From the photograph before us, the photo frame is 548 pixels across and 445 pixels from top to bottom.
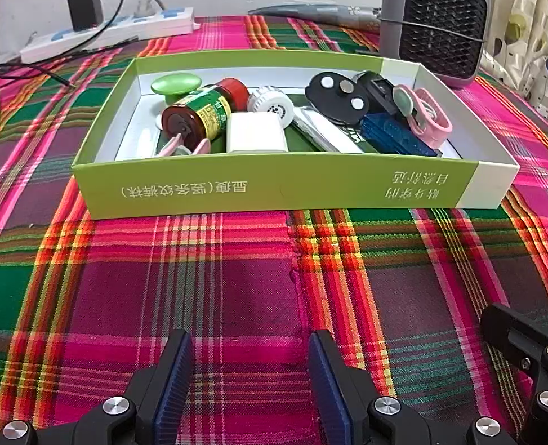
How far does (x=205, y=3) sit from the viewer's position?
0.55 meters

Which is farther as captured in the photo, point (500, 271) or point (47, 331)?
point (500, 271)

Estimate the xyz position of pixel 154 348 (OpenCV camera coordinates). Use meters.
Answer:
(-0.045, 0.047, 0.119)

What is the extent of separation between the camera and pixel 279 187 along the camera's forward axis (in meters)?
0.16

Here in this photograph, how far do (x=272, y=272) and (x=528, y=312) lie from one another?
0.439ft

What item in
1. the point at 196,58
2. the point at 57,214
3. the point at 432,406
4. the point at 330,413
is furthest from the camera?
the point at 196,58

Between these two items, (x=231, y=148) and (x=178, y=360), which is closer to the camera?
(x=178, y=360)

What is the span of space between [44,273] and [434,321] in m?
0.18

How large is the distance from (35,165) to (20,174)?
0.01 m

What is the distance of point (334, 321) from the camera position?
0.435ft

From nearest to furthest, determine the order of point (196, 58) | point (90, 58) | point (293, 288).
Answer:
point (293, 288) → point (196, 58) → point (90, 58)

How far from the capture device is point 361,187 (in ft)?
0.54

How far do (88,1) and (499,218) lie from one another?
513mm

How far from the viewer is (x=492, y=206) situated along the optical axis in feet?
0.61

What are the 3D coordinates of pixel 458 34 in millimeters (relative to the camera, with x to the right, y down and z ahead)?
(184, -188, 271)

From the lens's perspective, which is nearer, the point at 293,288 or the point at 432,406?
the point at 432,406

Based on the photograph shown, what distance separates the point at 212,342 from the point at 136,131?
159 mm

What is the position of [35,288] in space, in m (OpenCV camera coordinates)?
(-0.110, 0.029, 0.131)

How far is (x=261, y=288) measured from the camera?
0.14 m

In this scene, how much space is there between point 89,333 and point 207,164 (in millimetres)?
86

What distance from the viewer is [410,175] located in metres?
0.16

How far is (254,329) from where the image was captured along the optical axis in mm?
128

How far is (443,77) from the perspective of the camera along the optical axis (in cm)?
31.0
